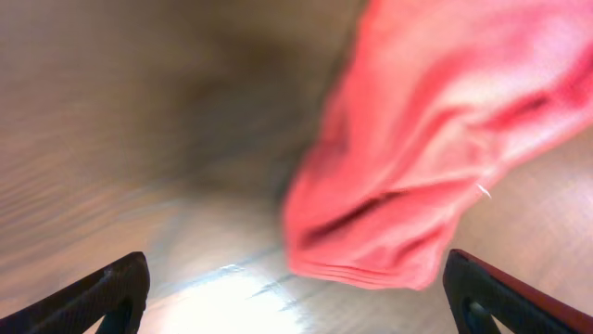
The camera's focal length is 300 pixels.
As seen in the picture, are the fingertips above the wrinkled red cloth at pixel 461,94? no
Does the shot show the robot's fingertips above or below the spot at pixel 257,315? above
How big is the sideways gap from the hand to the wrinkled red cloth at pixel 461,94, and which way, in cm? 12.2 cm to the right
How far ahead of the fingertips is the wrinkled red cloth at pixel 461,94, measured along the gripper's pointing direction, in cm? 14.9 cm
